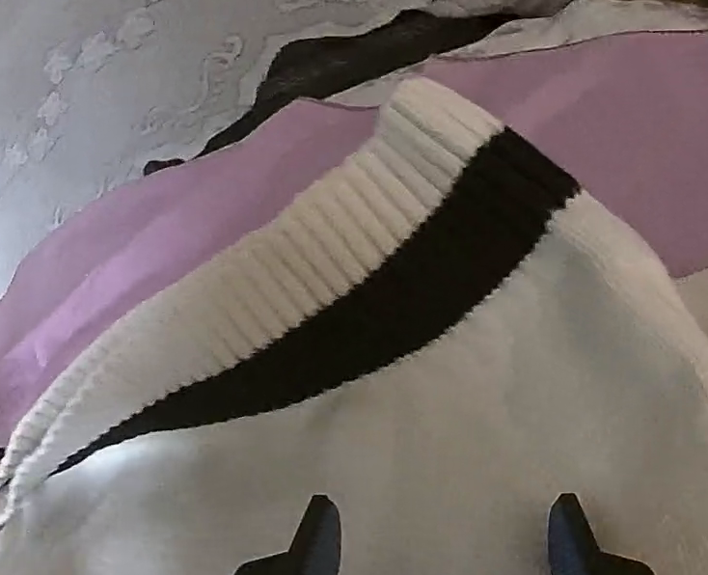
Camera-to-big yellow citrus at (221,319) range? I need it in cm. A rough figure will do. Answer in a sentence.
I don't see the big yellow citrus anywhere in the frame.
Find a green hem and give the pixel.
I don't see any green hem in this image.
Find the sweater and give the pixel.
(444,439)
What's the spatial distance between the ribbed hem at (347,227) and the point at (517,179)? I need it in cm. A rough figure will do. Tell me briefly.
Approximately 5 cm.
